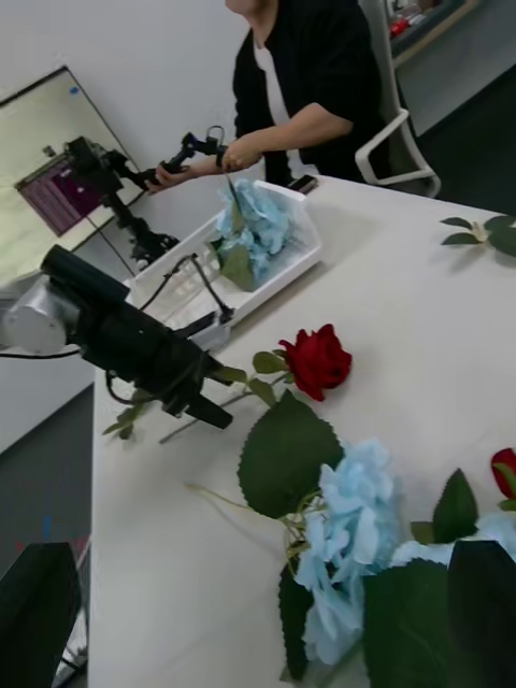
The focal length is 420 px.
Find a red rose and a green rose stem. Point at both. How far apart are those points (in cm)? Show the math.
Red rose: pixel (314, 363), depth ~ 50.6 cm
Green rose stem: pixel (169, 438), depth ~ 63.6 cm
Difference across the image ~ 23.1 cm
Depth difference = 63.6 - 50.6 = 13.0 cm
Distance = sqrt(difference across the image**2 + depth difference**2) = sqrt(23.1**2 + 13.0**2) = 26.5 cm
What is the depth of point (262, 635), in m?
0.36
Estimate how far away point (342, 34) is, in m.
1.00
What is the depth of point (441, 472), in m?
0.38
